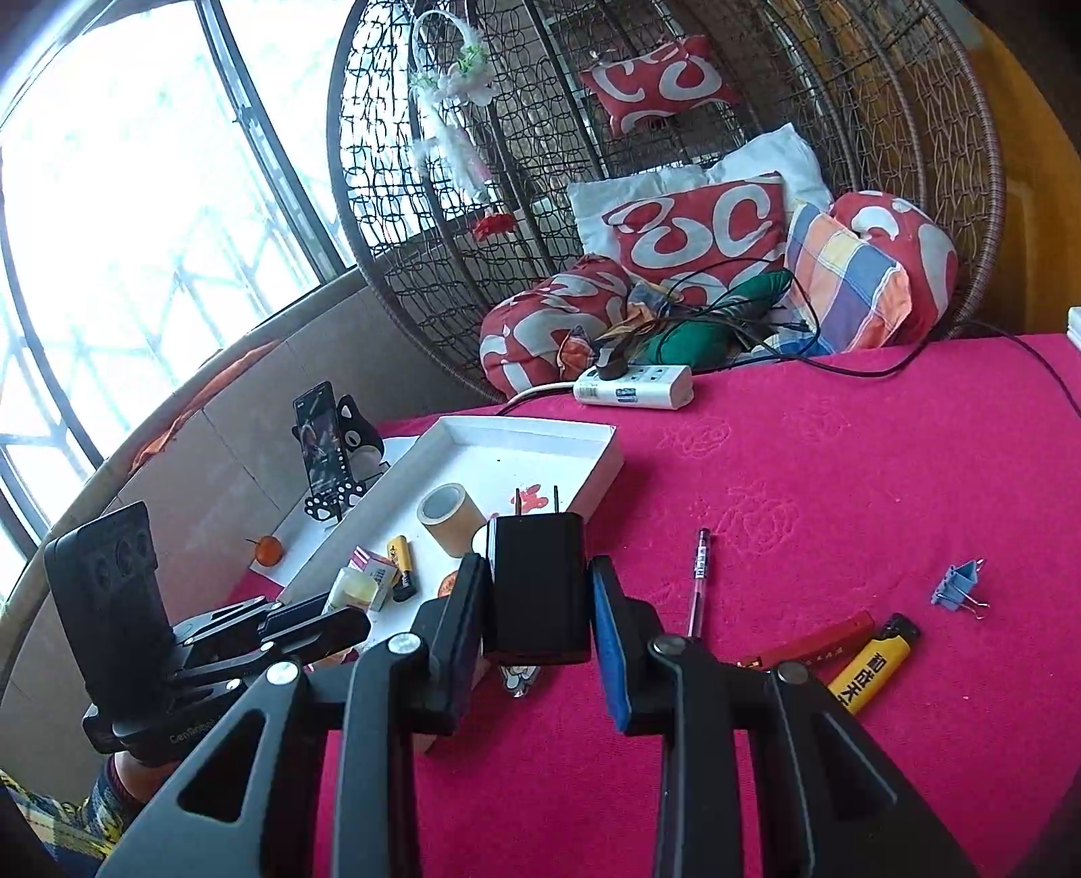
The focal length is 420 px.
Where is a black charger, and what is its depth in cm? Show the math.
Position in the image: (538, 585)
Opposite edges: (492, 577), (586, 577)
Size in pixels = 586 - 492 = 94 px
Physical size ≈ 2.6 cm
Distance from the camera = focal length × physical size / size in pixels = 420 × 2.6 / 94 = 11.6 cm
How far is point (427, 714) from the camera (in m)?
0.07
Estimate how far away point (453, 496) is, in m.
0.36
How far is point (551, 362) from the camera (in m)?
0.56
